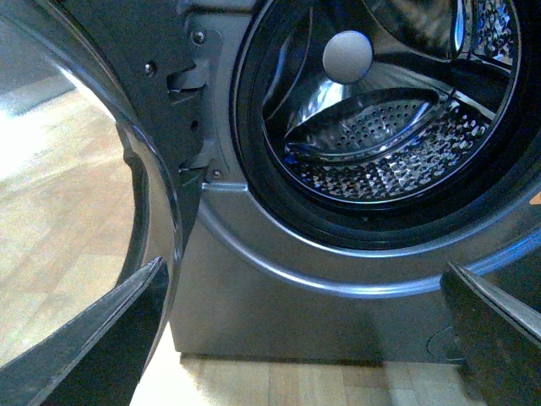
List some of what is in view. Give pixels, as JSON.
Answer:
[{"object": "washing machine", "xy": [278, 321]}]

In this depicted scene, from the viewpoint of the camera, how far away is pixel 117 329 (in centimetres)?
7.4

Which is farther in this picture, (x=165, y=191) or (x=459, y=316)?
(x=165, y=191)

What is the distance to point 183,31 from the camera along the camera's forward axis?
0.301 metres

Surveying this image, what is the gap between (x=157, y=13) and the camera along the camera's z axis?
26.2 cm

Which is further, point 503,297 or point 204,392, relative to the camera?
point 204,392

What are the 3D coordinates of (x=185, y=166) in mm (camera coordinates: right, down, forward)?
(-91, -45, 363)

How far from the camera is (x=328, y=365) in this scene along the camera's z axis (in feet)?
2.098

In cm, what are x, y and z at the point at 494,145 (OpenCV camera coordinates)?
(29.9, -8.4, 44.7)

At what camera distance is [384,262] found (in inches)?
19.42

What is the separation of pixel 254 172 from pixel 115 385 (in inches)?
14.03

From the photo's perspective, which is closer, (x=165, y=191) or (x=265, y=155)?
(x=165, y=191)

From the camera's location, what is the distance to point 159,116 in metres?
0.285

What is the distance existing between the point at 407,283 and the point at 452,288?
456mm

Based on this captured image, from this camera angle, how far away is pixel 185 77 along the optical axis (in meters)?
0.320

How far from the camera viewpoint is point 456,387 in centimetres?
60.5

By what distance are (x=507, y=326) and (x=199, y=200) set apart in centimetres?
35.7

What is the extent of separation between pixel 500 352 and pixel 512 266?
19.99 inches
